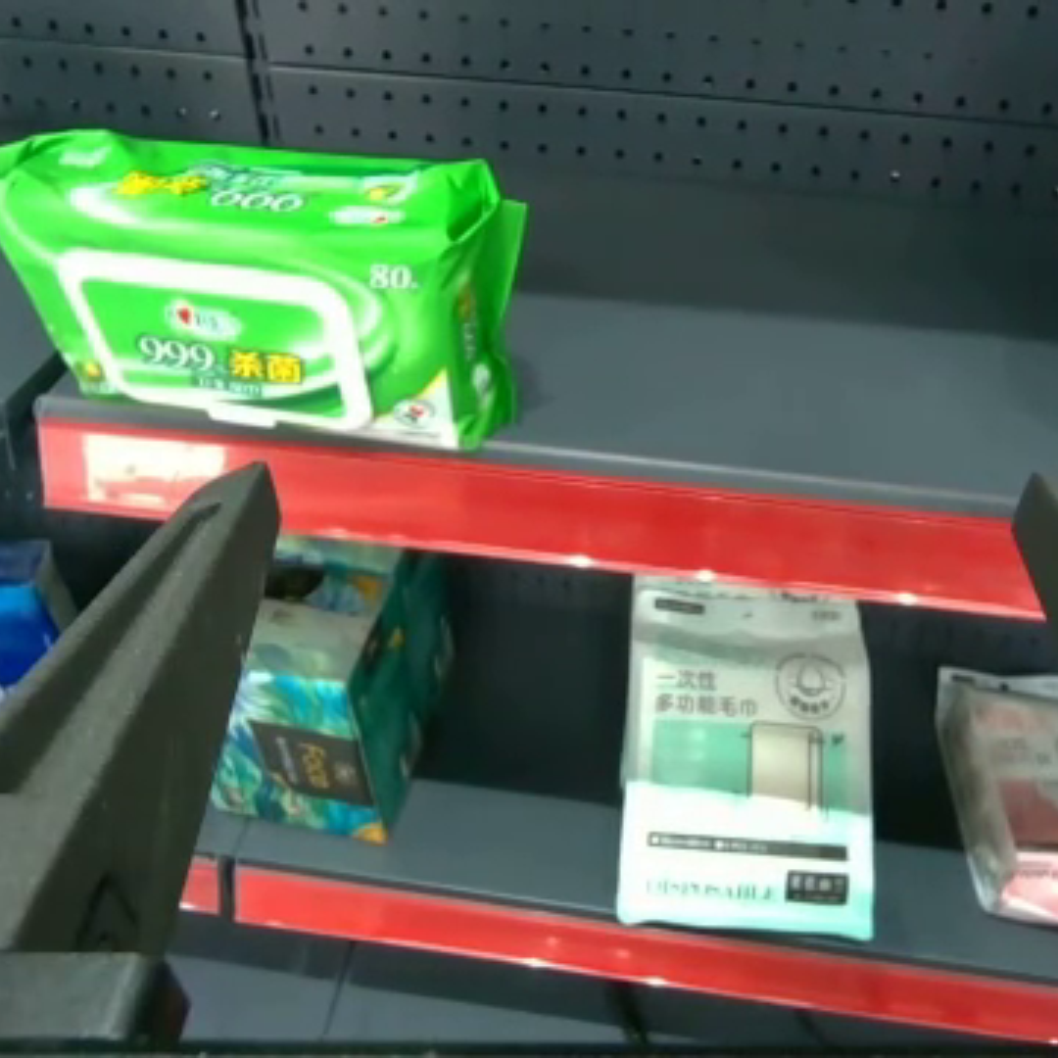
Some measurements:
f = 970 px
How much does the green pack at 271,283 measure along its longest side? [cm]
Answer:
17.3 centimeters
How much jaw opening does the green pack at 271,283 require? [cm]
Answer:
10.1 centimeters
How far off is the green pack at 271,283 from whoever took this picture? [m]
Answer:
0.320 meters
